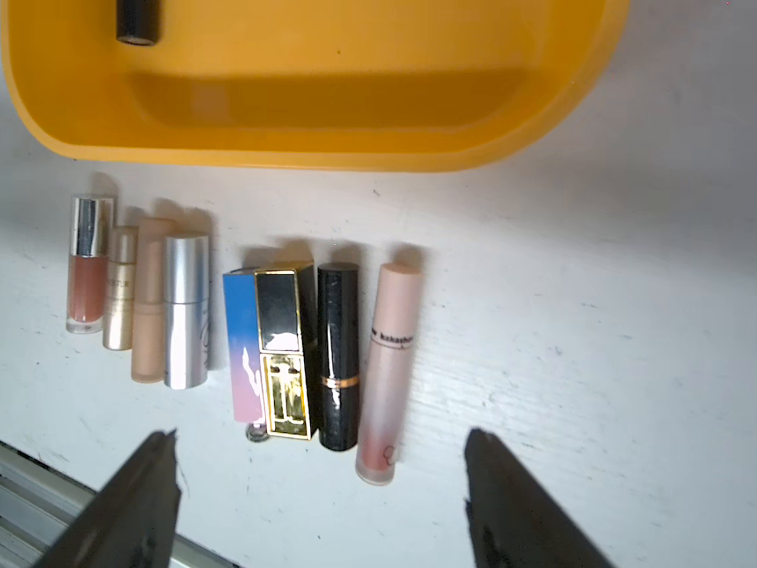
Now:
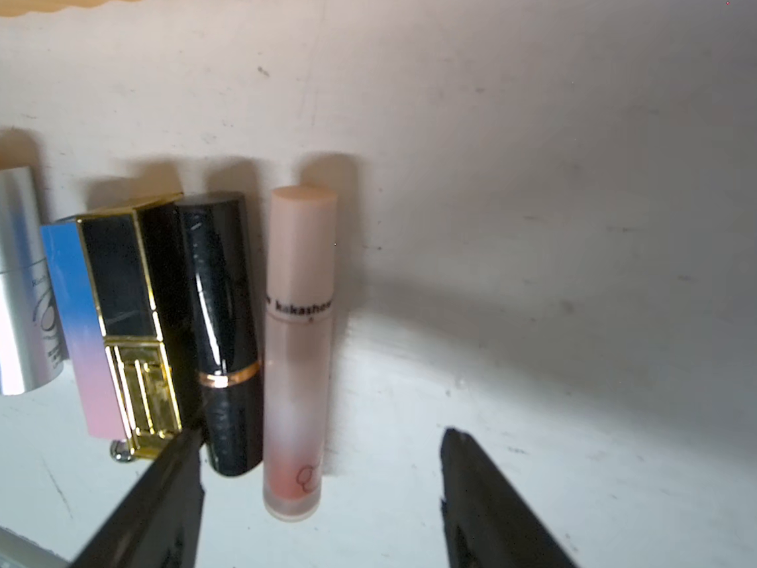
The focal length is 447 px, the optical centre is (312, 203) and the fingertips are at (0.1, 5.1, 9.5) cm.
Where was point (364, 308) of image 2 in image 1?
[429, 344]
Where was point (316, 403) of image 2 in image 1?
[399, 403]
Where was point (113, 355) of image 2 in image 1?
[265, 363]
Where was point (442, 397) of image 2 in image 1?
[480, 407]
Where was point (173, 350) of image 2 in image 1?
[307, 362]
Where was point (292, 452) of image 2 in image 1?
[380, 436]
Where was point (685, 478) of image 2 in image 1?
[633, 466]
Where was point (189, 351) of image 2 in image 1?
[317, 363]
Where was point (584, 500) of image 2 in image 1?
[571, 480]
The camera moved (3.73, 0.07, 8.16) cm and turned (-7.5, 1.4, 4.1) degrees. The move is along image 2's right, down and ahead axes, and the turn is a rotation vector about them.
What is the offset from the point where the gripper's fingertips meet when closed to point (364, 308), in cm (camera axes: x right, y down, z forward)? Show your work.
Match in image 1: (429, 344)
Lens distortion: small
Corrected for the turn = (429, 344) rotated by (7.5, -1.4, -4.1) degrees = (421, 273)
Disparity in x = 421 - 364 = 57 px
Pixels from centre = 421 - 312 = 109 px
Depth = (focal length · move right - pixels from centre · move ahead) / disparity = (447 · 3.73 - 109 · 8.16) / 57 = (1667.31 - 889.44) / 57 = 777.87 / 57 = 13.6 cm
Right of the camera ≈ 1.6 cm
Down from the camera ≈ 3.0 cm
Offset = (right, down, depth) - fingertips = (1.6, 3.0, 13.6) - (0.1, 5.1, 9.5) = (1.5, -2.1, 4.1) cm
Between the fingers? no
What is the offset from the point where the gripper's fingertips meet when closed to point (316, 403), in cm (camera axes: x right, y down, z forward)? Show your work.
Match in image 1: (399, 403)
Lens distortion: small
Corrected for the turn = (399, 403) rotated by (7.5, -1.4, -4.1) degrees = (395, 330)
Disparity in x = 395 - 316 = 79 px
Pixels from centre = 395 - 312 = 83 px
Depth = (focal length · move right - pixels from centre · move ahead) / disparity = (447 · 3.73 - 83 · 8.16) / 79 = (1667.31 - 677.28) / 79 = 990.03 / 79 = 12.5 cm
Right of the camera ≈ 0.1 cm
Down from the camera ≈ 5.3 cm
Offset = (right, down, depth) - fingertips = (0.1, 5.3, 12.5) - (0.1, 5.1, 9.5) = (0.0, 0.2, 3.0) cm
Between the fingers? no
